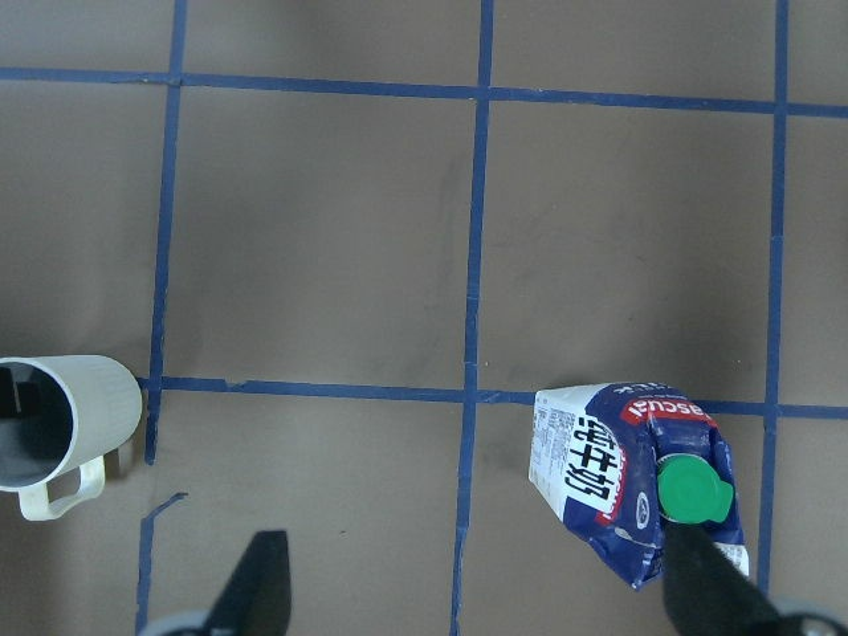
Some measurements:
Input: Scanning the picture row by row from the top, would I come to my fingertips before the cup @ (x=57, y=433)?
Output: no
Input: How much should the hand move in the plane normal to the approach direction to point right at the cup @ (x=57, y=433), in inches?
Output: left by 11.5 in and down by 2.5 in
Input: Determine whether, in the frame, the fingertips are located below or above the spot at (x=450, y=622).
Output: above
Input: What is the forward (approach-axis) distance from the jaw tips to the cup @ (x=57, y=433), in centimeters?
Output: 29.6 cm
